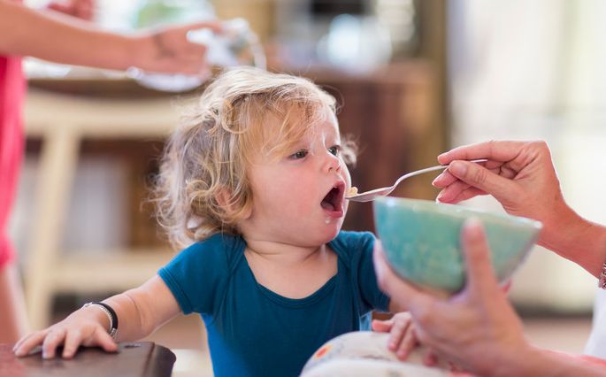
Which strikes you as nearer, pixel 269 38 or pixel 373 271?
pixel 373 271

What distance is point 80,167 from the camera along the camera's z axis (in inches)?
146

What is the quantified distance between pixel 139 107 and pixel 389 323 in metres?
1.73

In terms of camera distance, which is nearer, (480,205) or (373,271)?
(373,271)

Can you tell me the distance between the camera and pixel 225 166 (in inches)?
48.7

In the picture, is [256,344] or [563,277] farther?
[563,277]

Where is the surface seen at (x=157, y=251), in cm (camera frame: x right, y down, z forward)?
(-65, 29, 349)

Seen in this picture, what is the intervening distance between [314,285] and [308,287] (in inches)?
0.4

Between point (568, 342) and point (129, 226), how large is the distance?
2055 mm

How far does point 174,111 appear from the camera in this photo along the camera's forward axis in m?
2.51

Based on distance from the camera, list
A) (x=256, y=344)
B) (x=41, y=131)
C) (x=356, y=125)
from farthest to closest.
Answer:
(x=356, y=125) → (x=41, y=131) → (x=256, y=344)

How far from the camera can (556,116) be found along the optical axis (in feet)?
11.6

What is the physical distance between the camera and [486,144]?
1.19 meters

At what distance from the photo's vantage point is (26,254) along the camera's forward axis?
3648mm

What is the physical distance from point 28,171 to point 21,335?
2164 millimetres

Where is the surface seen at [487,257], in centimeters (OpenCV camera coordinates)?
(18, 7, 76)

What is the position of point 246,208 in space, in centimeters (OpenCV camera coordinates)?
(-9, 3, 122)

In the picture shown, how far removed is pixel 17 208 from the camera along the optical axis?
3.64m

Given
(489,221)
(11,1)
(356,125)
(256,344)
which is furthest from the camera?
(356,125)

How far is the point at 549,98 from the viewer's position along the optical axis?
3.54 meters

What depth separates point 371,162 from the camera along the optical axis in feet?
11.1

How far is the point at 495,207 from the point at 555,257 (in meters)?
0.35

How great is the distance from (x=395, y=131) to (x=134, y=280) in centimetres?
135
